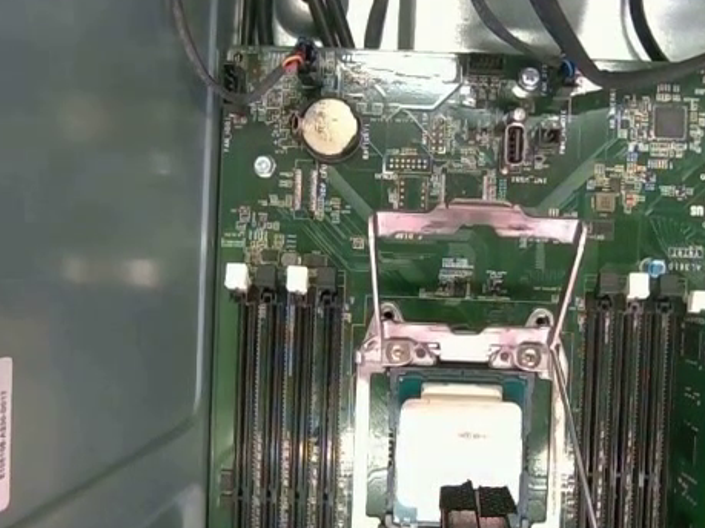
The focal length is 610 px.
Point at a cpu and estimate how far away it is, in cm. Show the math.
Pixel: (456, 433)
Opposite edges: (393, 452), (522, 456)
Size in pixels = √((522 − 393)² + (456 − 452)²) = 129 px
Actual size ≈ 4.6 cm
Distance from the camera = focal length × actual size ÷ size in pixels = 610 × 4.6 ÷ 129 = 21.8 cm
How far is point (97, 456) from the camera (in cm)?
15.2
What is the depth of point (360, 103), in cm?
22.1
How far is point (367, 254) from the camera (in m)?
0.222
